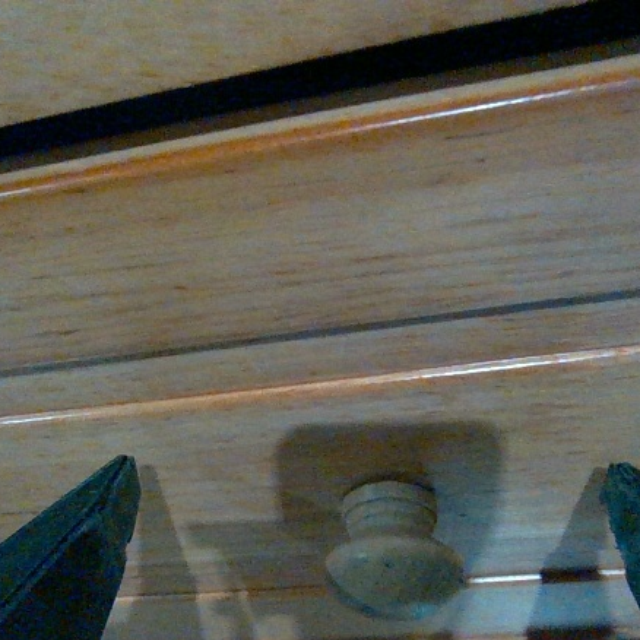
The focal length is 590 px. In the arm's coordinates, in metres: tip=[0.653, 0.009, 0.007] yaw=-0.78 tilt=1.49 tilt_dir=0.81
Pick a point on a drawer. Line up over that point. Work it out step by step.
Drawer: at (317, 249)
Where the gripper would land: (367, 481)
Gap right in the picture ~ 0.001 m
Gap up in the picture ~ -0.001 m
Picture right, in the arm's axes = (cos(yaw), sin(yaw)) = (cos(-0.78), sin(-0.78)) = (0.711, -0.703)
Picture up, in the arm's axes = (-sin(yaw), cos(yaw)) = (0.703, 0.711)
Move = gap right * picture right + gap up * picture up = 0.001 * (0.711, -0.703) + (-0.001) * (0.703, 0.711) = (0.000, -0.001) m
Target = tip + move = (0.653, 0.009) + (0.000, -0.001) = (0.653, 0.008) m
Distance to move = sqrt(0.000**2 + (-0.001)**2) = 0.001 m
Lined up already (within 0.02 m)? 0.001 < 0.02, so yes
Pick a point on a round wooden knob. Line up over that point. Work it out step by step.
Round wooden knob: at (393, 544)
Where the gripper would land: (367, 481)
Gap right in the picture ~ 0.003 m
Gap up in the picture ~ -0.007 m
Picture right, in the arm's axes = (cos(yaw), sin(yaw)) = (cos(-0.78), sin(-0.78)) = (0.711, -0.703)
Picture up, in the arm's axes = (-sin(yaw), cos(yaw)) = (0.703, 0.711)
Move = gap right * picture right + gap up * picture up = 0.003 * (0.711, -0.703) + (-0.007) * (0.703, 0.711) = (-0.003, -0.007) m
Target = tip + move = (0.653, 0.009) + (-0.003, -0.007) = (0.650, 0.002) m
Distance to move = sqrt((-0.003)**2 + (-0.007)**2) = 0.008 m
Lined up already (within 0.02 m)? 0.008 < 0.02, so yes
